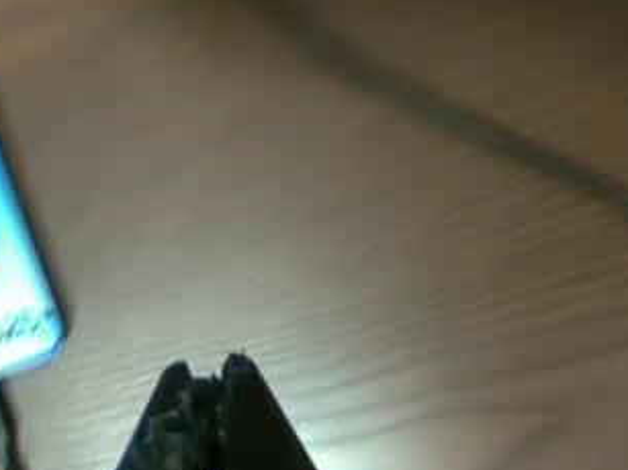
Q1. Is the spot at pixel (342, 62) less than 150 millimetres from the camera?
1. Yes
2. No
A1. 2

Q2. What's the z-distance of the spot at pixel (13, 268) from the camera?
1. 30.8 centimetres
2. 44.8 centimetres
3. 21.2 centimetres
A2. 3

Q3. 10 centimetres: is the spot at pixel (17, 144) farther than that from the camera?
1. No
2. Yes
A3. 2

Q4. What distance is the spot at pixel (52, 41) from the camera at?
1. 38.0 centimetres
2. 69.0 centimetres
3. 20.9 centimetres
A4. 3

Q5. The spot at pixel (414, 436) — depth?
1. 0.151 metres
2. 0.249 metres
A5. 2

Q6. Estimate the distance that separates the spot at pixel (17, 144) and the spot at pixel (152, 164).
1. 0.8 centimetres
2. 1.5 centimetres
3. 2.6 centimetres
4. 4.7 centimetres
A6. 4

